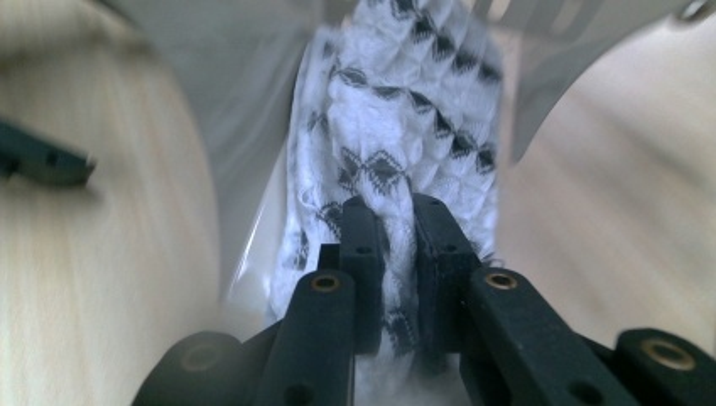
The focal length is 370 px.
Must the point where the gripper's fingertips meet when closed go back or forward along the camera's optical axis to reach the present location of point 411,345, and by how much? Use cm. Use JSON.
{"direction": "back", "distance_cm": 2.8}

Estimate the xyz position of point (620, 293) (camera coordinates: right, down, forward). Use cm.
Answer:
(9.1, 3.1, 12.5)

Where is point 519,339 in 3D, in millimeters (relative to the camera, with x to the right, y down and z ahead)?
(24, 20, 54)

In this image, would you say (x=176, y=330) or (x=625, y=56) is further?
(x=625, y=56)

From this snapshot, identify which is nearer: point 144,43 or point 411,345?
point 411,345

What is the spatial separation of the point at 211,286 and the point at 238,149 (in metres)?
0.053

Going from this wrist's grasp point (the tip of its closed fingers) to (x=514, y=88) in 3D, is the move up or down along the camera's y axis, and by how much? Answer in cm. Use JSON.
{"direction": "up", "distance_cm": 5.9}

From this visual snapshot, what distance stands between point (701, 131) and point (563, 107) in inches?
2.43

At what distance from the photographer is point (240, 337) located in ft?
0.350

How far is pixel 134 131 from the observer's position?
0.496 ft

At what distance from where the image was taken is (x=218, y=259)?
0.125m

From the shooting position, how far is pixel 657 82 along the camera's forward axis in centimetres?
18.0

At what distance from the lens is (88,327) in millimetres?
113

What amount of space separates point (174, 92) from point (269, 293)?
10.8cm

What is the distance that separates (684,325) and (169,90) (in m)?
0.217

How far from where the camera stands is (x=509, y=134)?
15.8 centimetres

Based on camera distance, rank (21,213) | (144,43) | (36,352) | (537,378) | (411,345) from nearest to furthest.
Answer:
(537,378) < (411,345) < (36,352) < (21,213) < (144,43)

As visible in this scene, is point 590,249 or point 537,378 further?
point 590,249

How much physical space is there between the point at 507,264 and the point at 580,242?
33mm

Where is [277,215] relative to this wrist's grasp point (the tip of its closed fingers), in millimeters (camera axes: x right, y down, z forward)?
(-38, -2, 20)

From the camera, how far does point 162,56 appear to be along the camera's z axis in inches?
6.88

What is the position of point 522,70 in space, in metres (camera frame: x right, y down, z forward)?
(0.077, -0.061, 0.170)

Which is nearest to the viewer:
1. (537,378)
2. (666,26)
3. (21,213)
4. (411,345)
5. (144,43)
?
(537,378)

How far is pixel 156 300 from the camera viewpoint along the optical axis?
0.386ft

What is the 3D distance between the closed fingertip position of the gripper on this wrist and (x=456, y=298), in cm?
4.0

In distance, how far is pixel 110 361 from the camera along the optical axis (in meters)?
0.108

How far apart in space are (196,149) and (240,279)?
0.197ft
